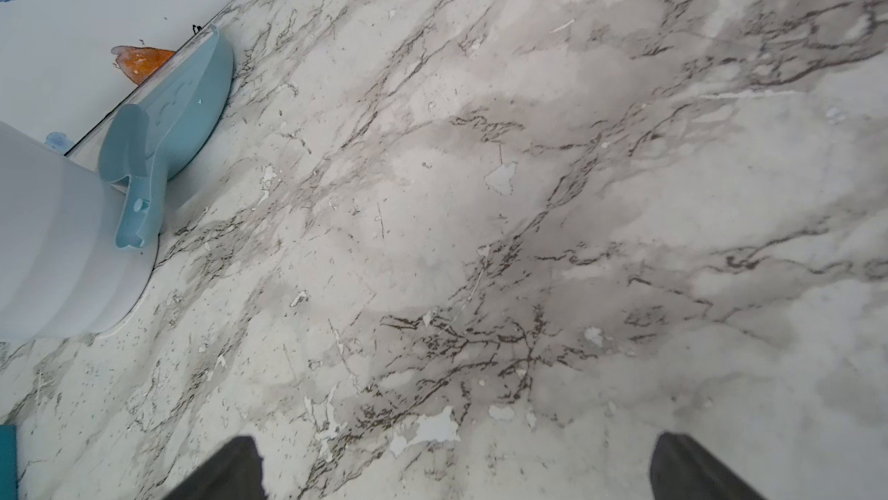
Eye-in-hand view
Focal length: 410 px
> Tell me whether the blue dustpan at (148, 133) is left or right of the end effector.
Left
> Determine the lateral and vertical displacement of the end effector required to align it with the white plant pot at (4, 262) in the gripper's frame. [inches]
9.4in left, 1.0in down
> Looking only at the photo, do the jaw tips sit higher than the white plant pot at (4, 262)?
No
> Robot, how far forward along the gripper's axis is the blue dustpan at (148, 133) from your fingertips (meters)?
0.299m
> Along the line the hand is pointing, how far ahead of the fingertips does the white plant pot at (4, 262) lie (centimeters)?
12.5cm
